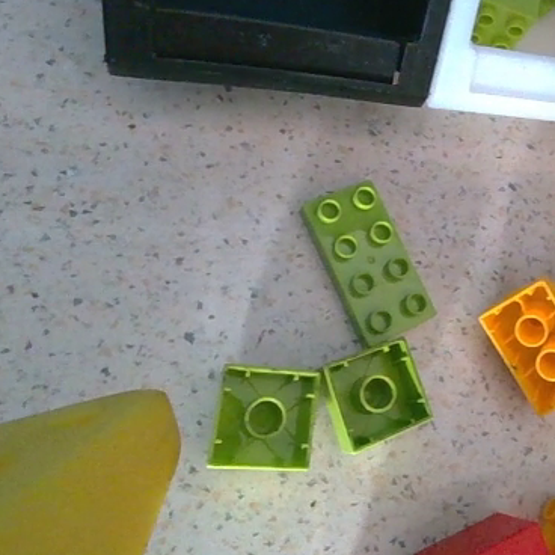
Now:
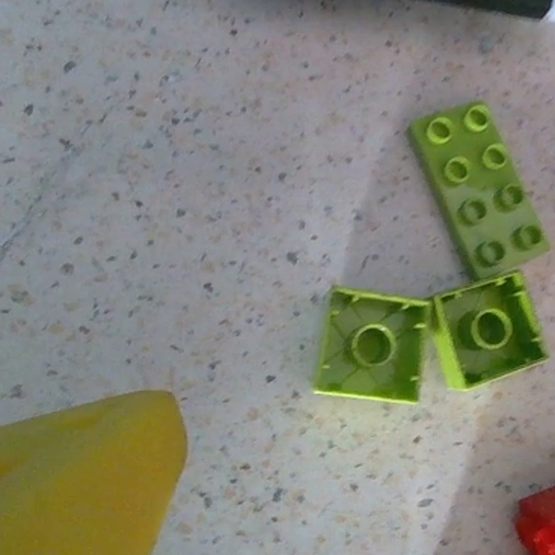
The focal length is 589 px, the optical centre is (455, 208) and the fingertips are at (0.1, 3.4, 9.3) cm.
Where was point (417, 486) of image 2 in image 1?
[313, 549]
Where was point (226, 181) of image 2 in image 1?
[124, 268]
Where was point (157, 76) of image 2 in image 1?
[55, 171]
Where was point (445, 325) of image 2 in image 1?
[333, 393]
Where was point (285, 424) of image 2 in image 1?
[182, 500]
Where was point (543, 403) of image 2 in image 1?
[435, 459]
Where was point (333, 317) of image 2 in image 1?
[226, 393]
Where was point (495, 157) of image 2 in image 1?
[382, 233]
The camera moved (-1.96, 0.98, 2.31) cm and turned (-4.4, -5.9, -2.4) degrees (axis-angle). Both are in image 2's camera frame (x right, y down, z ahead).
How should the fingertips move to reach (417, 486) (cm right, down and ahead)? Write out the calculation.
Match in image 1: (313, 549)
Lens distortion: small
Corrected for the turn = (313, 549) rotated by (4.4, 5.9, 2.4) degrees = (368, 481)
Disparity in x = 368 - 417 = -49 px
Pixels from centre = 368 - 455 = -87 px
Depth = (focal length · move right - pixels from centre · move ahead) / disparity = (589 · (-1.96) - (-87) · 2.31) / (-49) = (-1154.44 - (-200.97)) / (-49) = -953.47 / (-49) = 19.5 cm
Right of the camera = (x - centre x) · depth / focal length = (417 - 455) · 19.5 / 589 = -1.3 cm
Down from the camera = (y - centre y) · depth / focal length = (486 - 208) · 19.5 / 589 = 9.2 cm
From the fingertips = (right, down, depth) - fingertips = (-1.3, 9.2, 19.5) - (0.1, 3.4, 9.3) = (-1.4, 5.8, 10.2) cm
Is that point where the fingertips would close? no
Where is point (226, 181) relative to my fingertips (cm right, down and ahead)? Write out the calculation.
Match in image 1: (124, 268)
Lens distortion: small
Corrected for the turn = (124, 268) rotated by (4.4, 5.9, 2.4) degrees = (200, 209)
Disparity in y = 209 - 181 = 28 px
Pixels from centre = 209 - 208 = 1 px
Depth = (focal length · move down - pixels from centre · move ahead) / disparity = (589 · 0.98 - 1 · 2.31) / 28 = (577.22 - 2.31) / 28 = 574.91 / 28 = 20.5 cm
Right of the camera = (x - centre x) · depth / focal length = (226 - 455) · 20.5 / 589 = -8.0 cm
Down from the camera = (y - centre y) · depth / focal length = (181 - 208) · 20.5 / 589 = -0.9 cm
From the fingertips = (right, down, depth) - fingertips = (-8.0, -0.9, 20.5) - (0.1, 3.4, 9.3) = (-8.1, -4.3, 11.2) cm
Is that point where the fingertips would close? no
